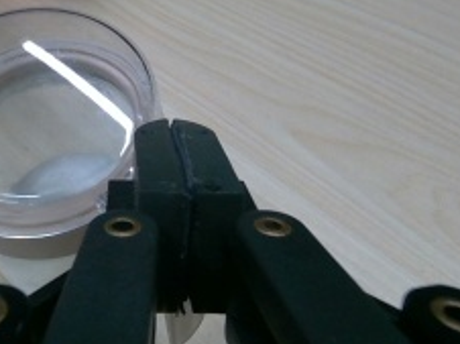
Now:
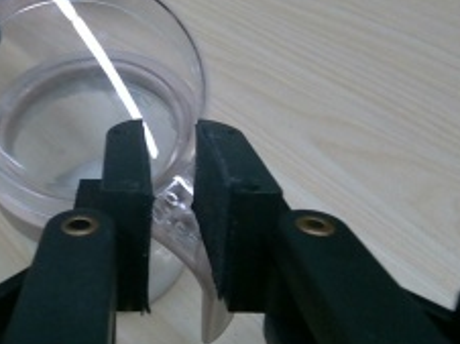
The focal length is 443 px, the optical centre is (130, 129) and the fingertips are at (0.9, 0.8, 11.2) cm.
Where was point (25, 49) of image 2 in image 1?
out of view
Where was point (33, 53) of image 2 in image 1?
out of view
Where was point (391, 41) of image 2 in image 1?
[371, 27]
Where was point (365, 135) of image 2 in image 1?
[343, 124]
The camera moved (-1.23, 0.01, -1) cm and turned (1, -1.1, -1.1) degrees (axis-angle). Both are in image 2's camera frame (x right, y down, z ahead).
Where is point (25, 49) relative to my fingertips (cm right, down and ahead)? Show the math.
In image 1: out of view, so can't triangulate
Depth by eye ≈ 14.7 cm
Right of the camera = (x − centre x) × depth / focal length = (25 − 130) × 14.7 / 443 = -3.5 cm
Down from the camera = (y − centre y) × depth / focal length = (49 − 129) × 14.7 / 443 = -2.7 cm
Offset = (right, down, depth) − fingertips = (-3.5, -2.7, 14.7) − (0.9, 0.8, 11.2) = (-4.4, -3.5, 3.5) cm
Would the fingertips close on that exact spot? no
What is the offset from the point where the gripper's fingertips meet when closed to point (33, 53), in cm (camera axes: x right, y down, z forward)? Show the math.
In image 1: out of view, so can't triangulate
Depth by eye ≈ 14.7 cm
Right of the camera = (x − centre x) × depth / focal length = (33 − 130) × 14.7 / 443 = -3.2 cm
Down from the camera = (y − centre y) × depth / focal length = (53 − 129) × 14.7 / 443 = -2.5 cm
Offset = (right, down, depth) − fingertips = (-3.2, -2.5, 14.7) − (0.9, 0.8, 11.2) = (-4.1, -3.3, 3.5) cm
Would the fingertips close on that exact spot? no
